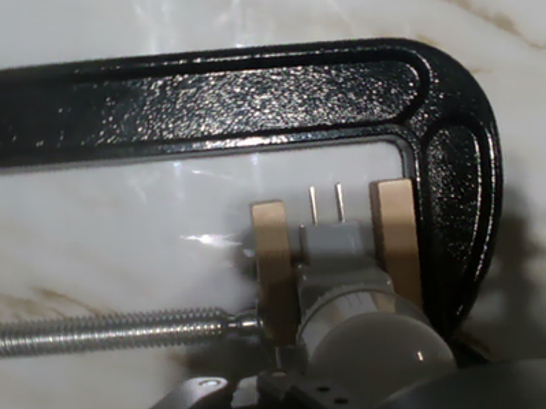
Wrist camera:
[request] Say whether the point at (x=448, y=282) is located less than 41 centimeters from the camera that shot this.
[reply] yep
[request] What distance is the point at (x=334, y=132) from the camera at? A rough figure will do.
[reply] 28 centimeters
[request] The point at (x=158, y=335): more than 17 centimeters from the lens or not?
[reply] yep
